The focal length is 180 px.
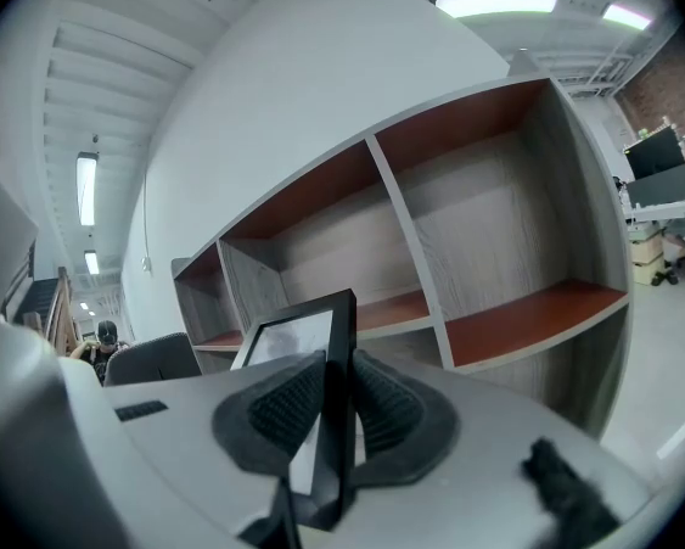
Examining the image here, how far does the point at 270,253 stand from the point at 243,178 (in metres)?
0.247

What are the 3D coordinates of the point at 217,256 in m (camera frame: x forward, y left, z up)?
(0.387, 0.300, 0.040)

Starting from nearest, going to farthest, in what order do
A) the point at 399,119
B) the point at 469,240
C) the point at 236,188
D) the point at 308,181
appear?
1. the point at 399,119
2. the point at 308,181
3. the point at 469,240
4. the point at 236,188

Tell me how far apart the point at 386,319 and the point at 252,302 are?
0.251 meters

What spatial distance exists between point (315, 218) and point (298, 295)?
17.2 centimetres

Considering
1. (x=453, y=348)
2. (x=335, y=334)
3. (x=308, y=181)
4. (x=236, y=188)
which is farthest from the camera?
(x=236, y=188)

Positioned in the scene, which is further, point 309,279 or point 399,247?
point 309,279

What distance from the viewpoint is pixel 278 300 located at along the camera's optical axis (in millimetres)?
390

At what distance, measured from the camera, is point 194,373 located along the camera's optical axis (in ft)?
1.629

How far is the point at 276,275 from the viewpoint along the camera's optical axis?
40.8 centimetres

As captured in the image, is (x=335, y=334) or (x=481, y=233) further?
(x=481, y=233)

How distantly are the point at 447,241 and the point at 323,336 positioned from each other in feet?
0.808

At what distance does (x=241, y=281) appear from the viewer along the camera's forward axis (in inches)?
12.59

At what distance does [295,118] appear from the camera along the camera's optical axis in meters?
0.347

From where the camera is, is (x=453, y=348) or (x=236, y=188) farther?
(x=236, y=188)

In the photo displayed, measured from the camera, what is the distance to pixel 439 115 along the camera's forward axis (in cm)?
15.0

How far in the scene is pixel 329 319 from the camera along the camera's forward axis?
0.470 ft

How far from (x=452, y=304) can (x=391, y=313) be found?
0.127 meters

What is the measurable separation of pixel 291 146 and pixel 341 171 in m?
0.238

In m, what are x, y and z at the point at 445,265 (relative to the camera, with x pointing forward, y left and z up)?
(0.275, -0.167, 0.012)

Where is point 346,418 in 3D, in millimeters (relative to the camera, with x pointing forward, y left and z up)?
(98, -2, -89)

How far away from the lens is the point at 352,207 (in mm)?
325

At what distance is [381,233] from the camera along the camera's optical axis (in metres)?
0.311
